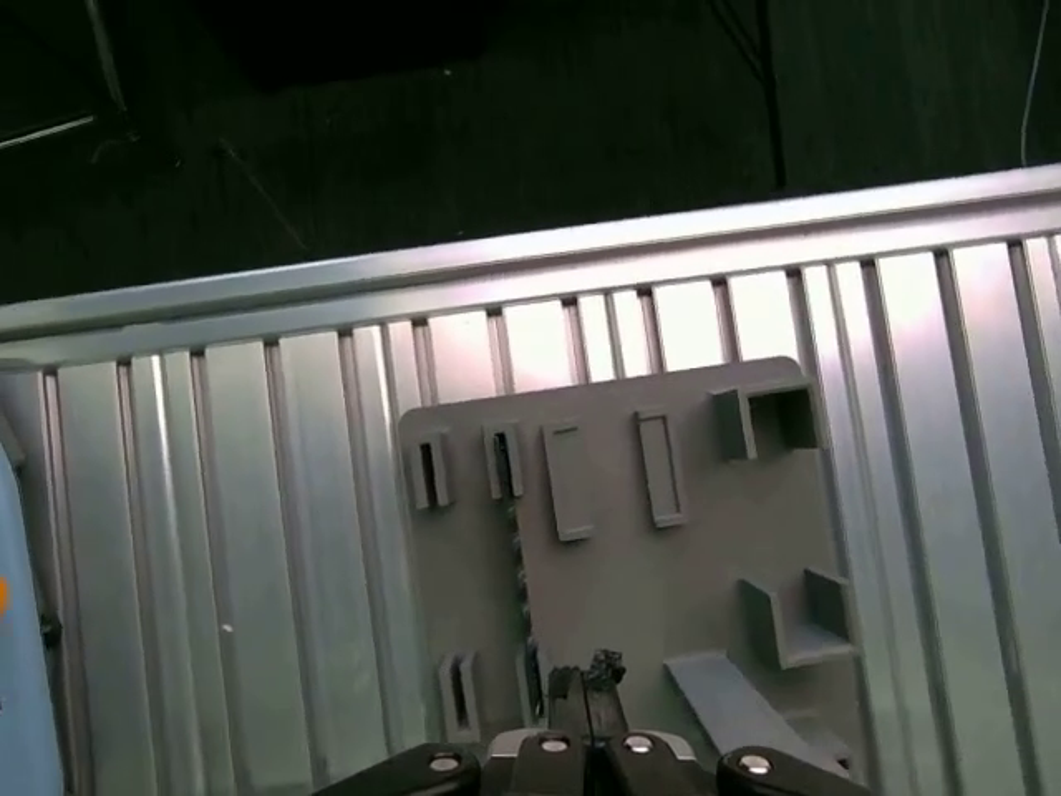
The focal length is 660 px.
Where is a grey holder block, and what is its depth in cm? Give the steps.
Position in the image: (793, 637)
Opposite edges: (748, 627), (846, 612)
Size in pixels = √((846 − 748)² + (627 − 612)²) = 99 px
Physical size ≈ 4.6 cm
Depth = focal length × physical size ÷ size in pixels = 660 × 4.6 ÷ 99 = 30.7 cm
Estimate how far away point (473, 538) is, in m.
0.332
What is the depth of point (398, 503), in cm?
33.8
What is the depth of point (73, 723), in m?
0.332
